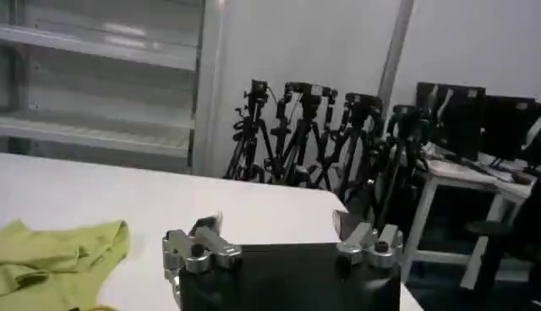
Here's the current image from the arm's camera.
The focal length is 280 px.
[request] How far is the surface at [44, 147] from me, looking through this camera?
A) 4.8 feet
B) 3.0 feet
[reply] A)
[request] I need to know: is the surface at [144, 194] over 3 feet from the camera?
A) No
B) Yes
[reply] A)
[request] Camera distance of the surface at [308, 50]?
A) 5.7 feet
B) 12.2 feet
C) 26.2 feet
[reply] A)
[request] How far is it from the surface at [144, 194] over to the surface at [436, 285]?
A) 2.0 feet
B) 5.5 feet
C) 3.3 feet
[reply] B)
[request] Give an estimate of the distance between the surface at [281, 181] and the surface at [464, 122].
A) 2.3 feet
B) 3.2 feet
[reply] B)
